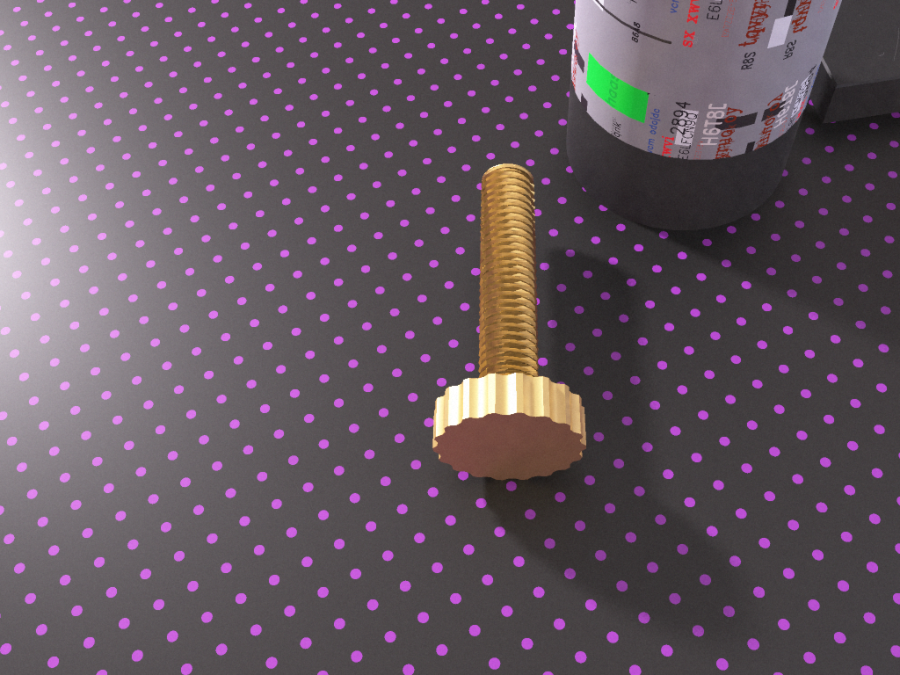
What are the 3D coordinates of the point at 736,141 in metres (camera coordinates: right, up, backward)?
(0.099, 0.068, -0.353)

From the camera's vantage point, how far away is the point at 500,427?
309mm

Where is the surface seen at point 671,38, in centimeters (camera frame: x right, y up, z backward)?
(6.9, 9.3, -31.8)

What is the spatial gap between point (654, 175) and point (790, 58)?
6.4cm

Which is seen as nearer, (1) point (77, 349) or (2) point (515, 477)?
(2) point (515, 477)

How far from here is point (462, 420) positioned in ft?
1.003

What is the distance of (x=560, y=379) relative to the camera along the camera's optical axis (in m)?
0.361

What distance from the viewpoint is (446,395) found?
315 millimetres

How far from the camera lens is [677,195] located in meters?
0.376

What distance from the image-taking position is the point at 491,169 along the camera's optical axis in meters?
0.373

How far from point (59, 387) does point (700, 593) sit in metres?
0.233

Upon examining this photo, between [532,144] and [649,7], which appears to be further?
[532,144]

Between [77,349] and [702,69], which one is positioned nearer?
[702,69]

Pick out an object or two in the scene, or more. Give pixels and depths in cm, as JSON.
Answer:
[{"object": "bolt", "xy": [516, 405], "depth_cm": 30.2}]

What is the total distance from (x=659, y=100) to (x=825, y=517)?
0.146 meters

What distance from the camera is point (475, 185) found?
41.0 cm

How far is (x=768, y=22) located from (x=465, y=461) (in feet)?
0.540

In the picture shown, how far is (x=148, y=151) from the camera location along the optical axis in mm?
428
